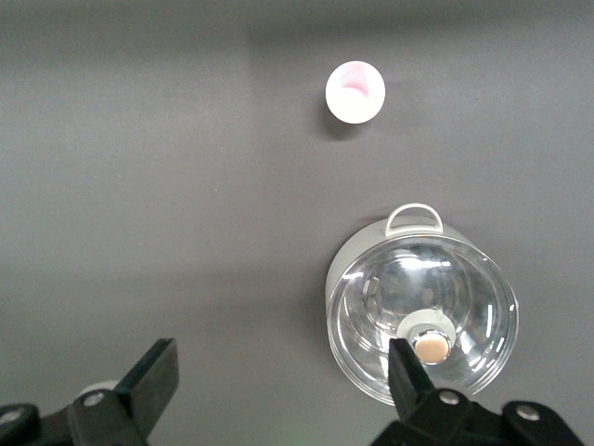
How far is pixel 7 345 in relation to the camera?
0.663 m

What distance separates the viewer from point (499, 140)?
1.755 ft

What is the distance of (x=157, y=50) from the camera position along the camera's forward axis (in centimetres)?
55.1

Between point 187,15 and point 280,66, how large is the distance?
16.0 centimetres

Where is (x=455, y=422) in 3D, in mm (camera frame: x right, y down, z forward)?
(41, 52, 94)

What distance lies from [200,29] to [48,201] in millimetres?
385

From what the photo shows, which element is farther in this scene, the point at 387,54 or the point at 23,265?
the point at 23,265

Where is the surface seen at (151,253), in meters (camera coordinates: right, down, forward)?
(-0.252, 0.049, 0.610)

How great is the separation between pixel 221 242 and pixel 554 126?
54.0 centimetres

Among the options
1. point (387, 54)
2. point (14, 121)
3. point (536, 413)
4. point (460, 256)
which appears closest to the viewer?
point (536, 413)

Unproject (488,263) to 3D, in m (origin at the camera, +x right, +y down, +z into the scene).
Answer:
(0.231, 0.048, 0.436)

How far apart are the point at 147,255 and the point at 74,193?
160 millimetres

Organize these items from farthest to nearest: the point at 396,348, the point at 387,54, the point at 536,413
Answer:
1. the point at 387,54
2. the point at 396,348
3. the point at 536,413

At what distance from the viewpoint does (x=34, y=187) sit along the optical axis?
0.605 metres

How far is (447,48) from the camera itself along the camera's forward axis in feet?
1.703

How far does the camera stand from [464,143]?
1.772 feet

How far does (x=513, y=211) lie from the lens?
1.809 ft

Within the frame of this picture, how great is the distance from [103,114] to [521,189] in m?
0.667

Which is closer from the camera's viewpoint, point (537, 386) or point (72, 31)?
point (72, 31)

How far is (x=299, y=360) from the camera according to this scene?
2.051 ft

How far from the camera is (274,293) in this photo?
0.606 meters

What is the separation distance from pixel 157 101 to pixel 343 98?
0.292m

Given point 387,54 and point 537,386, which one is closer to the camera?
point 387,54
